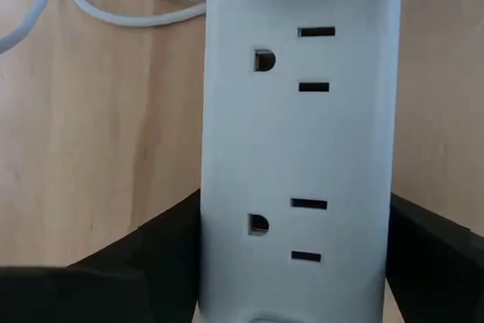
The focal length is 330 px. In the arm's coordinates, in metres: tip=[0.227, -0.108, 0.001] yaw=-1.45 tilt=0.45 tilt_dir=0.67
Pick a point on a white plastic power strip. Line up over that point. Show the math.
White plastic power strip: pixel (298, 133)
Where the gripper would land: (286, 209)
Gap right in the picture: about 0.009 m
Gap up in the picture: about 0.022 m
Picture right, in the arm's axes = (cos(yaw), sin(yaw)) = (cos(-1.45), sin(-1.45)) = (0.121, -0.993)
Picture up, in the arm's axes = (-sin(yaw), cos(yaw)) = (0.993, 0.121)
Move = gap right * picture right + gap up * picture up = 0.009 * (0.121, -0.993) + 0.022 * (0.993, 0.121) = (0.023, -0.006) m
Target = tip + move = (0.227, -0.108) + (0.023, -0.006) = (0.250, -0.114) m
Length of the move = sqrt(0.023^2 + (-0.006)^2) = 0.024 m
Already lined up (within 0.02 m)? 0.024 >= 0.02, so no
